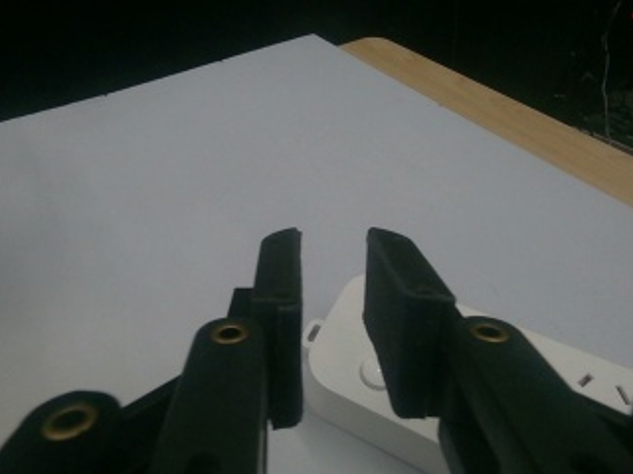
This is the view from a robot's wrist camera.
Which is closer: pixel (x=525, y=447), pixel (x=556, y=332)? pixel (x=525, y=447)
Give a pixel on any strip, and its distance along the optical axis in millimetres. (x=608, y=380), 184 millimeters
